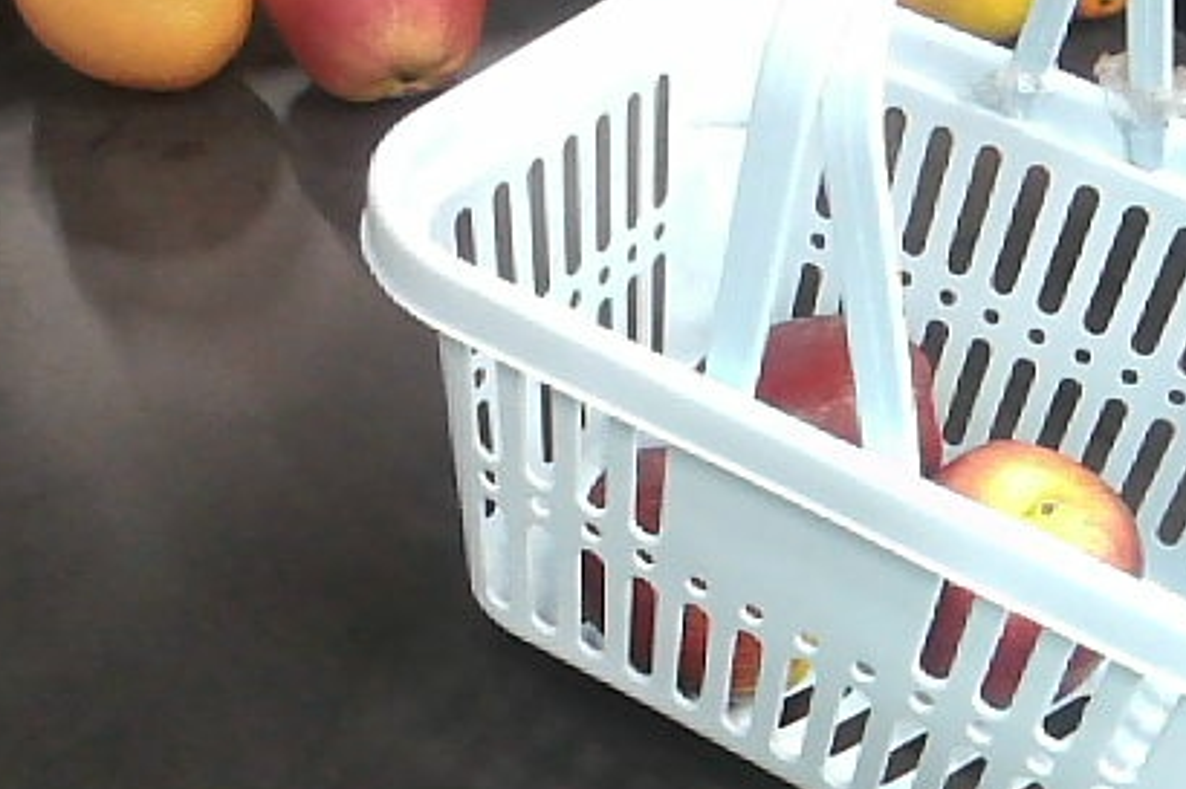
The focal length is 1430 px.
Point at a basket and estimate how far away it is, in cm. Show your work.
Location: (574, 215)
Opposite edges: (634, 697), (1173, 117)
Size in pixels = √((1173 - 634)² + (697 - 117)²) = 792 px
Real size ≈ 23.0 cm
Distance from the camera = focal length × real size / size in pixels = 1430 × 23.0 / 792 = 41.5 cm
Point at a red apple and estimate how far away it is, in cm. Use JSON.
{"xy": [805, 380], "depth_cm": 44.3}
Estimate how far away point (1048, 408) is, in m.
0.484
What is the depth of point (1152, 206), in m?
0.425
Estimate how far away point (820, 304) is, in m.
0.500
